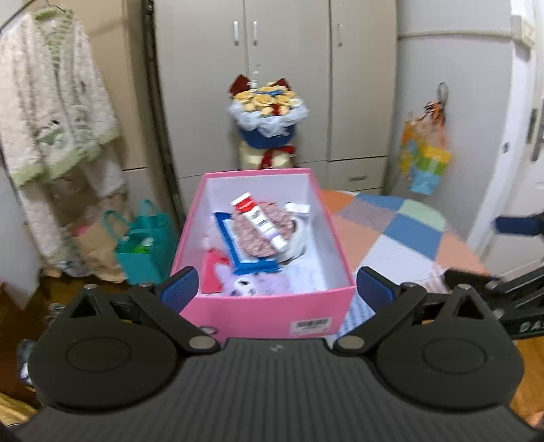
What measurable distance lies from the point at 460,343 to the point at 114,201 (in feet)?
4.135

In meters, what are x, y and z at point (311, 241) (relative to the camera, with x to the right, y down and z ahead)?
(0.068, 0.058, 0.464)

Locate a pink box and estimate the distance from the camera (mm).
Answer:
(265, 312), 256 mm

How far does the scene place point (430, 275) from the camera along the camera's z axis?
1.252ft

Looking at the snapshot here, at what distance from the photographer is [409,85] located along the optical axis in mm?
952

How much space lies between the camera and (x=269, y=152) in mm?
876

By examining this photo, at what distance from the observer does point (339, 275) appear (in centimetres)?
30.6

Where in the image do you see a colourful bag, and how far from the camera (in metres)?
(424, 153), 0.752 metres

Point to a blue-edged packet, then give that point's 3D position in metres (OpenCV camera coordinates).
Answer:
[237, 258], at (-0.053, 0.070, 0.361)

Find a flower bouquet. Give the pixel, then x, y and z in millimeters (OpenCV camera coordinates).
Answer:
(268,112), at (-18, -297, 740)

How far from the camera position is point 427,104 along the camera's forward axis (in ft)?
2.515

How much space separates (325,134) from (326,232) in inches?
32.98

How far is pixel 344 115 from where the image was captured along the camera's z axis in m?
1.063

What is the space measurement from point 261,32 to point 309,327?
38.73 inches

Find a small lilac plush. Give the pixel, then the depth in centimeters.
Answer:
[251,285], 33.3 centimeters

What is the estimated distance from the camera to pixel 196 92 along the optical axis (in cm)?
89.4

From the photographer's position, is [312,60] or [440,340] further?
[312,60]

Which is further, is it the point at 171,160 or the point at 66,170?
the point at 171,160

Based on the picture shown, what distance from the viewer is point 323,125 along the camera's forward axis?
107.2cm

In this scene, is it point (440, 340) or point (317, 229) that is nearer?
point (440, 340)

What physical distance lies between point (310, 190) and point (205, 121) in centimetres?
68.4

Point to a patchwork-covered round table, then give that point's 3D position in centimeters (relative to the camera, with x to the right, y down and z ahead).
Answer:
[401,238], at (25.8, 5.8, 46.9)

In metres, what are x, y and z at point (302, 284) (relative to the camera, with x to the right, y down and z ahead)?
(0.044, 0.117, 0.385)
